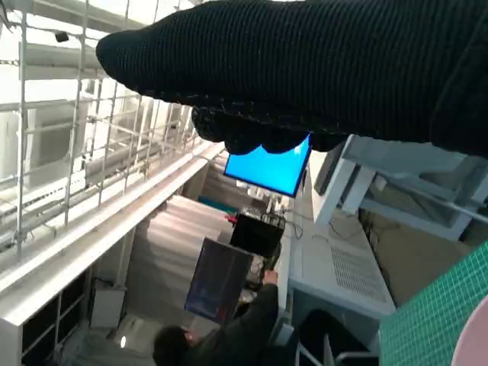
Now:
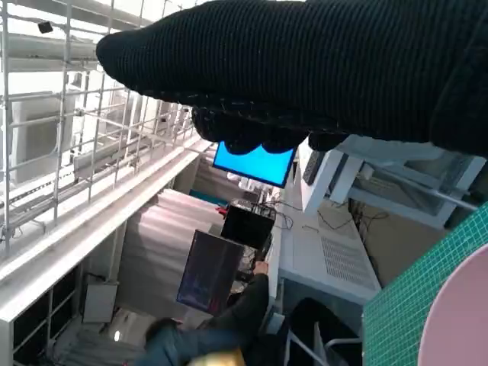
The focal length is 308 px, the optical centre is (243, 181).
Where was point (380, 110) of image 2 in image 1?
on the gripper
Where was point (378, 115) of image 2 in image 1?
on the gripper
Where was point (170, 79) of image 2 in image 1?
on the gripper
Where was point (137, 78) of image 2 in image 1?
on the gripper
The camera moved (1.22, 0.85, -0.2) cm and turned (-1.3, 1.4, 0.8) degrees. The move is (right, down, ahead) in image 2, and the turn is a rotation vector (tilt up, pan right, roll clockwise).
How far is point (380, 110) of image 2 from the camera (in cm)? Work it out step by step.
In image 1: it moves with the camera, so can't triangulate
Depth ≈ 6.0 cm
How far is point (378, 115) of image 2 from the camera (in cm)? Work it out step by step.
In image 1: it moves with the camera, so can't triangulate
Depth ≈ 6.1 cm
